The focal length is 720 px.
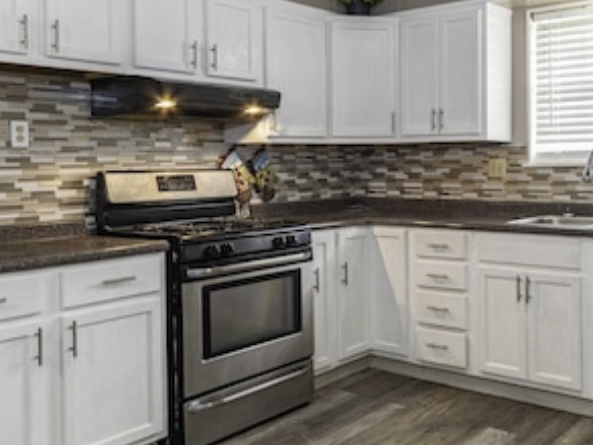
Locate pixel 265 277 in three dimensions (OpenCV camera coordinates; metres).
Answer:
(-0.13, 0.23, 3.22)

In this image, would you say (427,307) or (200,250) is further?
(427,307)

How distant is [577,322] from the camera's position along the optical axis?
3.07 metres

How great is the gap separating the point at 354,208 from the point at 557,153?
1.36 meters

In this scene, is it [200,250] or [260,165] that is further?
[260,165]

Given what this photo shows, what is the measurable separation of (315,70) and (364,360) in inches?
64.1

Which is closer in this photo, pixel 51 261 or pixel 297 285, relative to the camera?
pixel 51 261

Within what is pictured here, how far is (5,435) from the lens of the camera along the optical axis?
2521mm

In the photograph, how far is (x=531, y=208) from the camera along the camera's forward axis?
376cm

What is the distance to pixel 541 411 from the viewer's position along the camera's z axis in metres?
3.25

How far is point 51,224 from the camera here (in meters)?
3.23

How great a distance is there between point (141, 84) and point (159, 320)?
96 cm

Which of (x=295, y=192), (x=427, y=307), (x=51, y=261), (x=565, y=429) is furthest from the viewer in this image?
(x=295, y=192)

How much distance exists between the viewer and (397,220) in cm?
374

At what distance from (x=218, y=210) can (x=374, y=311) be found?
99 cm

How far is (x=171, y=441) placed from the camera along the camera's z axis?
9.87ft

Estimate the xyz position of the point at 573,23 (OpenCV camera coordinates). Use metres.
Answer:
(1.48, -1.07, 3.60)

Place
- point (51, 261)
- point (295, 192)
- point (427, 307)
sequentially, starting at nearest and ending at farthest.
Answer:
point (51, 261) → point (427, 307) → point (295, 192)

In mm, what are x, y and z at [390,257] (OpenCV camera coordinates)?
(504, 181, 3772)

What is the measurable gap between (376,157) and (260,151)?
0.84 metres

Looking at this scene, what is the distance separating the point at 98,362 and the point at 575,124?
2568mm

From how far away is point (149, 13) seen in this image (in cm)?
319

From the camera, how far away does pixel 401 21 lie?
401 cm
